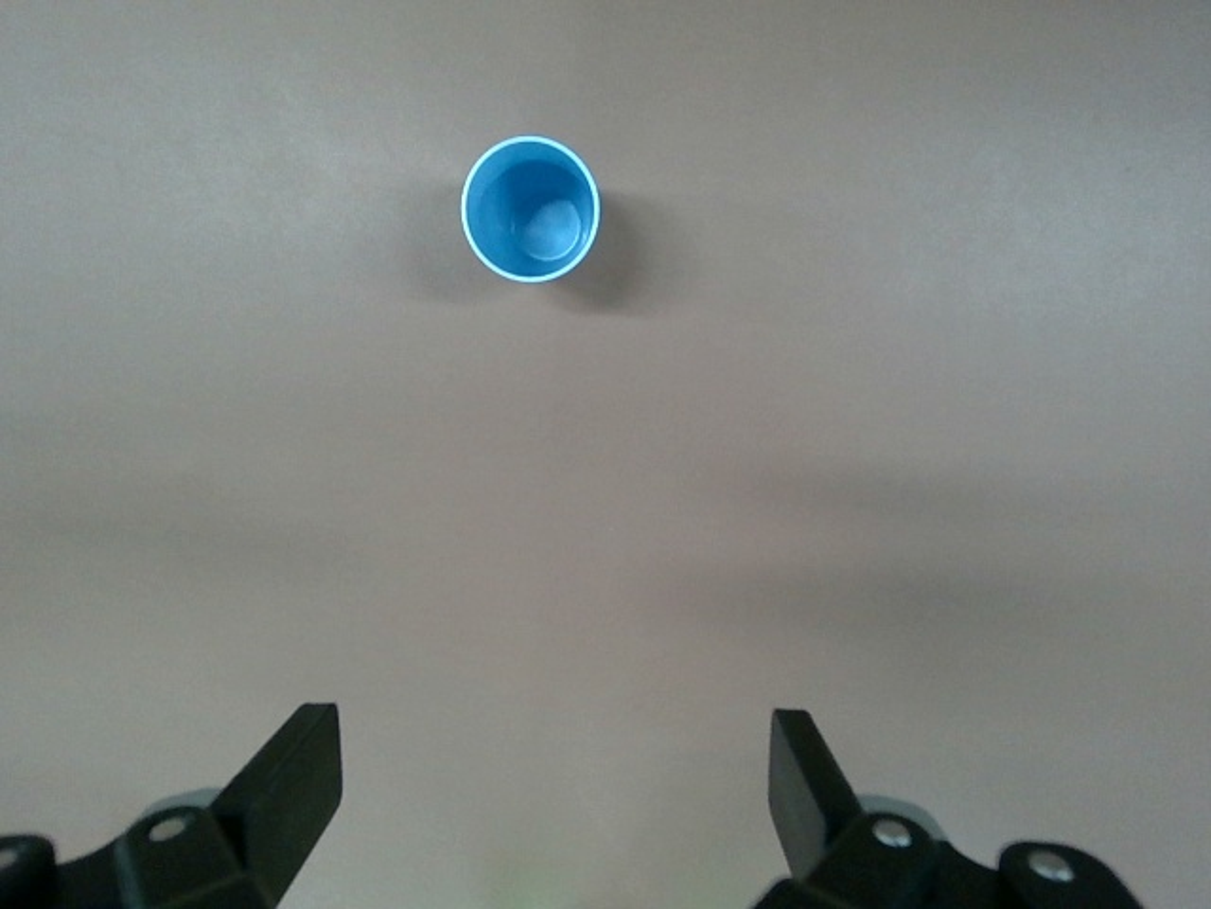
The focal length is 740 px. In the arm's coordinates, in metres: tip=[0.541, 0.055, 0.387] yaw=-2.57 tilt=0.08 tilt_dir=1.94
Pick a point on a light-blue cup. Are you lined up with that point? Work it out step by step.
Light-blue cup: at (532, 203)
Going straight down, the gripper lands at: (598, 438)
Error right in the picture ≈ -0.043 m
Error up in the picture ≈ 0.166 m
Picture right, in the arm's axes = (cos(yaw), sin(yaw)) = (cos(-2.57), sin(-2.57)) = (-0.841, -0.541)
Picture up, in the arm's axes = (-sin(yaw), cos(yaw)) = (0.541, -0.841)
Move = error right × picture right + error up × picture up = -0.043 × (-0.841, -0.541) + 0.166 × (0.541, -0.841) = (0.126, -0.116) m
Goal = tip + move = (0.541, 0.055) + (0.126, -0.116) = (0.667, -0.061) m
Length of the move = √(0.126² + (-0.116)²) = 0.171 m
Lined up (within 0.02 m)? 0.171 ≥ 0.02, so no
